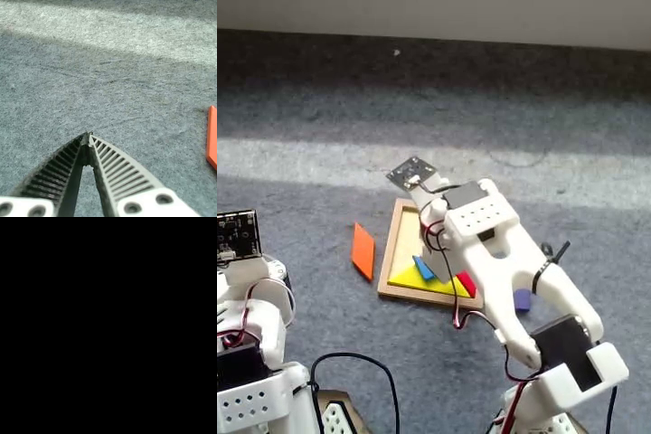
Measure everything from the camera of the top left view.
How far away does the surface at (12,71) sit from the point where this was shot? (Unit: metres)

0.230 m or so.

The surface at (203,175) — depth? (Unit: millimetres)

Maybe 174 mm.

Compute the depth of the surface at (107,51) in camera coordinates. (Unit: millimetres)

234 mm or so.

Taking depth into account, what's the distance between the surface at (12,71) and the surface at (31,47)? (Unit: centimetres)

About 3.7 cm.

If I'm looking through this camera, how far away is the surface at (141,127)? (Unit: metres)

0.193 m.

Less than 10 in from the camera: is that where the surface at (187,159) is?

yes

